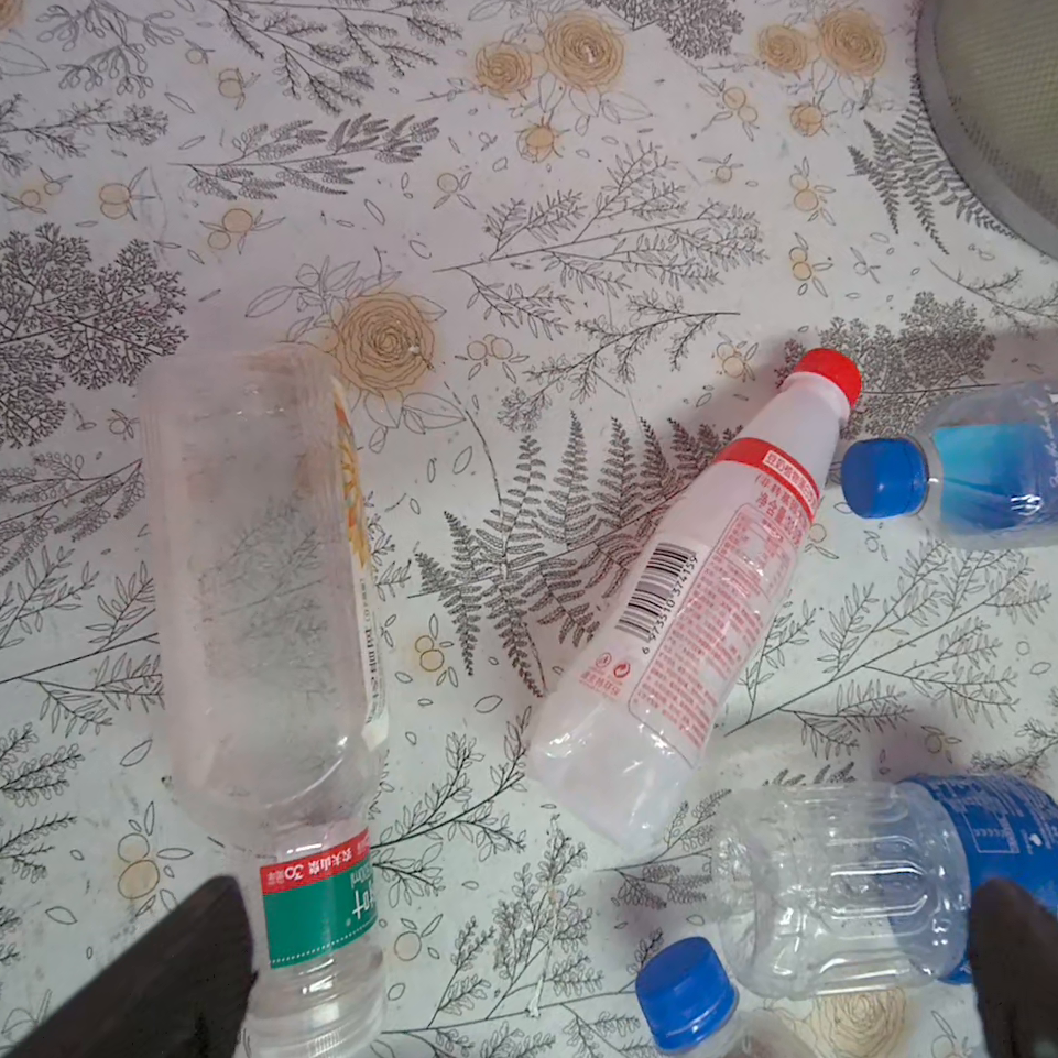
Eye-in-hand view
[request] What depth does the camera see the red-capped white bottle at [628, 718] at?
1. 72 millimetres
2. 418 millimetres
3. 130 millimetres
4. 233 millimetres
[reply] 4
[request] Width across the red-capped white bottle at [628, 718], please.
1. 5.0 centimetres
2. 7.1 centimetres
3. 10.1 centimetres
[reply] 1
